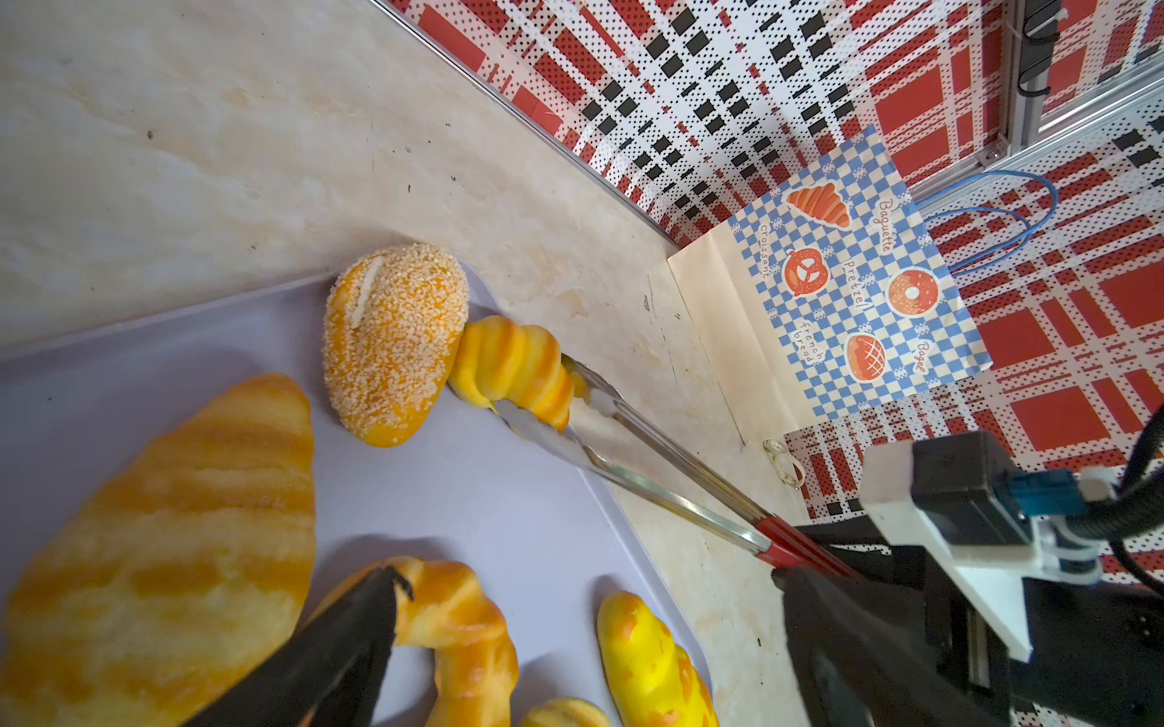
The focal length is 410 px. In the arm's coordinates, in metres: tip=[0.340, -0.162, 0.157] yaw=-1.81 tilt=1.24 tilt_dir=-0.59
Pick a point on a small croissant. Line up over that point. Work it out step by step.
Small croissant: pixel (513, 371)
Where the gripper would land: (343, 636)
Error right in the picture ≈ 0.035 m
Error up in the picture ≈ 0.121 m
Picture right, in the arm's axes = (cos(yaw), sin(yaw)) = (cos(-1.81), sin(-1.81)) = (-0.237, -0.972)
Picture up, in the arm's axes = (-sin(yaw), cos(yaw)) = (0.972, -0.237)
Move = error right × picture right + error up × picture up = 0.035 × (-0.237, -0.972) + 0.121 × (0.972, -0.237) = (0.109, -0.063) m
Goal = tip + move = (0.340, -0.162) + (0.109, -0.063) = (0.449, -0.225) m
Length of the move = √(0.109² + (-0.063)²) = 0.126 m
Lined up already (within 0.02 m)? 0.126 ≥ 0.02, so no
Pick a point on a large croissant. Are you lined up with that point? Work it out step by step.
Large croissant: pixel (170, 535)
Where the gripper would land: (343, 636)
Error right in the picture ≈ -0.071 m
Error up in the picture ≈ 0.019 m
Picture right, in the arm's axes = (cos(yaw), sin(yaw)) = (cos(-1.81), sin(-1.81)) = (-0.237, -0.972)
Picture up, in the arm's axes = (-sin(yaw), cos(yaw)) = (0.972, -0.237)
Move = error right × picture right + error up × picture up = -0.071 × (-0.237, -0.972) + 0.019 × (0.972, -0.237) = (0.035, 0.065) m
Goal = tip + move = (0.340, -0.162) + (0.035, 0.065) = (0.375, -0.097) m
Length of the move = √(0.035² + 0.065²) = 0.074 m
Lined up (within 0.02 m)? 0.074 ≥ 0.02, so no
